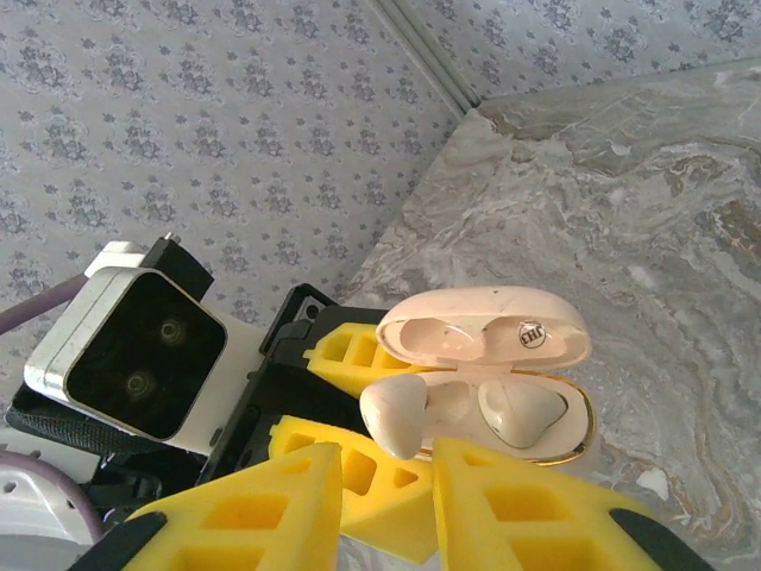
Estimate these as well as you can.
With the earbud at 519,411 fixed, is moving the gripper to the right what it would take to align them?
a) No
b) Yes
b) Yes
Judging by the photo, are the gripper fingertips left of the cream charging case at 477,336 or right of it?
a) right
b) left
b) left
If the gripper were moved 50 mm forward, would its fingertips stop short of the cream charging case at 477,336?
a) No
b) Yes
a) No
